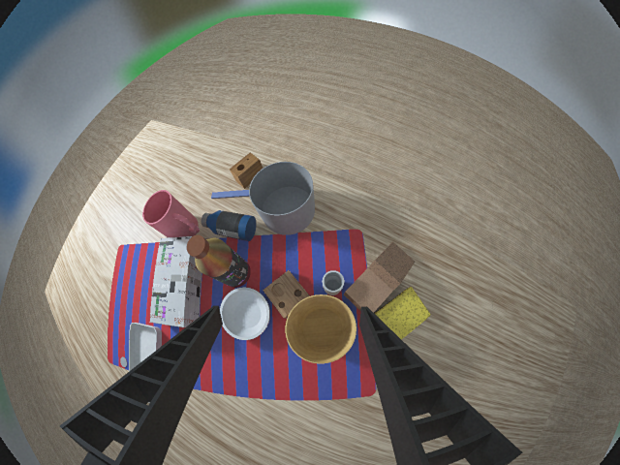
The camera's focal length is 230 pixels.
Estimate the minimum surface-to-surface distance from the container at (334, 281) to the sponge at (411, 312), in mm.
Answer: approximately 65 mm
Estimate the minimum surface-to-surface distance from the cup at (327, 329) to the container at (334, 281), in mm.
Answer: approximately 15 mm
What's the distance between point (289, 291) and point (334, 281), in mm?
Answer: approximately 81 mm
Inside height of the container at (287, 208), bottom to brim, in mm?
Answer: approximately 79 mm
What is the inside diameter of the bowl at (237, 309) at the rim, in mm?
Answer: approximately 83 mm
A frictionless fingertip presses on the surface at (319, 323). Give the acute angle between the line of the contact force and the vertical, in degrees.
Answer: approximately 0°
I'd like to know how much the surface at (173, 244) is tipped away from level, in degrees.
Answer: approximately 0°
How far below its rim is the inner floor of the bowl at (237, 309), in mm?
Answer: approximately 21 mm
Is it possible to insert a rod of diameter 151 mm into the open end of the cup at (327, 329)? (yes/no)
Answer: no
